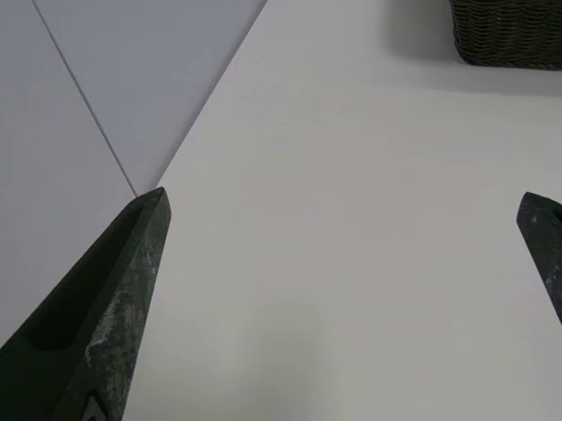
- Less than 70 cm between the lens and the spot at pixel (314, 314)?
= Yes.
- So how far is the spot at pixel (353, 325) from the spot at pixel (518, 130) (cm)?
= 24.6
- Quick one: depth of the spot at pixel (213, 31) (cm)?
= 51.7
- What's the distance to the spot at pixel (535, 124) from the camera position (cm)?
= 41.1
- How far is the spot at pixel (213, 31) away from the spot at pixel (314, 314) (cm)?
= 34.5
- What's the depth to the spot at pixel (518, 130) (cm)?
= 41.0
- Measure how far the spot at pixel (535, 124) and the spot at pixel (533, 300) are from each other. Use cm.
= 18.9
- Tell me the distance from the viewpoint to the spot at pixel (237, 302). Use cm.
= 33.1
